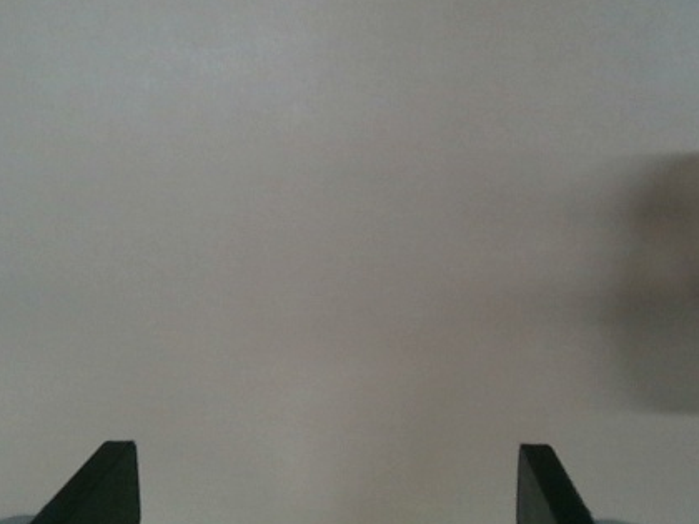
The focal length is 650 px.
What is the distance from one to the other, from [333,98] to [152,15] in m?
0.186

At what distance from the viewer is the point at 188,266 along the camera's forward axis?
2.126 feet

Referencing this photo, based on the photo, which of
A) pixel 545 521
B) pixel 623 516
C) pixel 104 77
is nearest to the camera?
pixel 545 521

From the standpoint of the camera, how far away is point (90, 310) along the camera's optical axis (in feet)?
2.195

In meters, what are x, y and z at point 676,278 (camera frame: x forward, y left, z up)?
(0.604, -0.312, -0.016)

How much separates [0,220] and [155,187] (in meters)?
0.167

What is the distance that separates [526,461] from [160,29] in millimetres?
571

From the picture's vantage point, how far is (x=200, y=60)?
60.1 cm

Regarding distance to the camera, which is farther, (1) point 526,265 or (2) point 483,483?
(2) point 483,483

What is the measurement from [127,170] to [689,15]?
0.540 m

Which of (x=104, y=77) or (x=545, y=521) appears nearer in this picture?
(x=545, y=521)

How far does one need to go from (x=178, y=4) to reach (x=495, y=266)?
386mm

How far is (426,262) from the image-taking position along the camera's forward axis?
624 millimetres

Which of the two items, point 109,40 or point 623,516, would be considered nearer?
point 109,40

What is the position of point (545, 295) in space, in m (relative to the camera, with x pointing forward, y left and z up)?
(0.620, -0.189, -0.032)

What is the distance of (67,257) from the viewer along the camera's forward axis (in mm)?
658

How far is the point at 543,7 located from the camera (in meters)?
0.561

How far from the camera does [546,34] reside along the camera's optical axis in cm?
56.6

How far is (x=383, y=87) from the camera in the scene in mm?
590

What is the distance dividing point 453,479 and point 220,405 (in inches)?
9.97

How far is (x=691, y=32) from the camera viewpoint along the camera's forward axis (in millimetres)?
554

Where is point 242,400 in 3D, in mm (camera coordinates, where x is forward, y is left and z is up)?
(675, 110, -142)

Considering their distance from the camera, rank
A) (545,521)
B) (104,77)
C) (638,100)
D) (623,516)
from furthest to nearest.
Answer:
(623,516) > (104,77) > (638,100) > (545,521)
